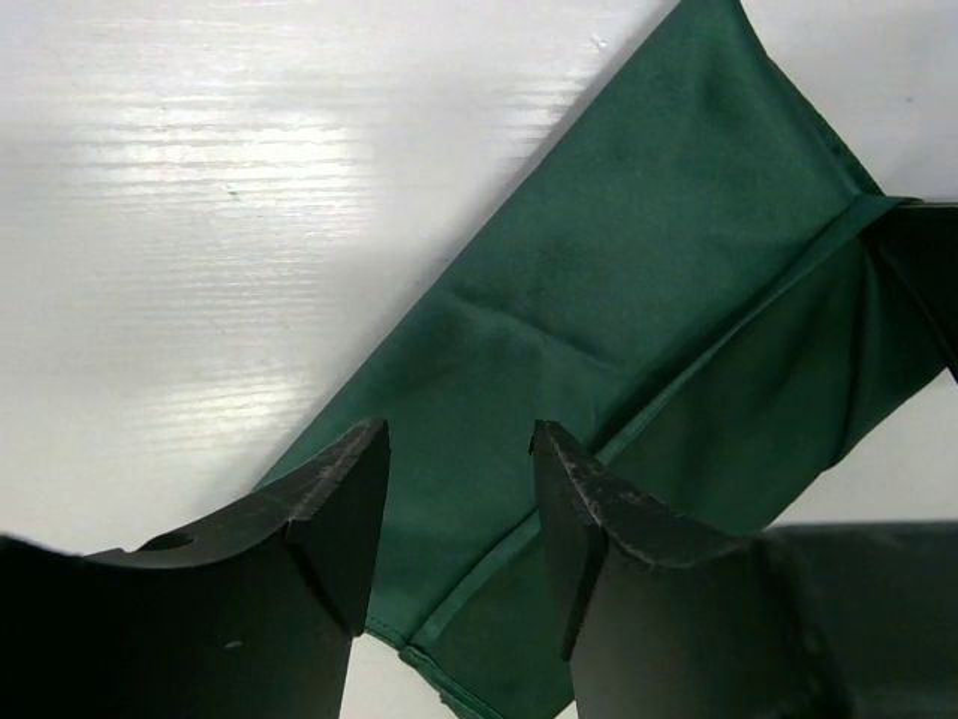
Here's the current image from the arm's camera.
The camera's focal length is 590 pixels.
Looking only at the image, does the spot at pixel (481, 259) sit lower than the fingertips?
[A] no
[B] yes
[A]

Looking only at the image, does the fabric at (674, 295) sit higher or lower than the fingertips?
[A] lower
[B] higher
[B]

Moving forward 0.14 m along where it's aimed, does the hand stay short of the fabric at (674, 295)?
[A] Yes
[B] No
[B]

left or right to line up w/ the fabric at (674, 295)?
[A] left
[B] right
[B]

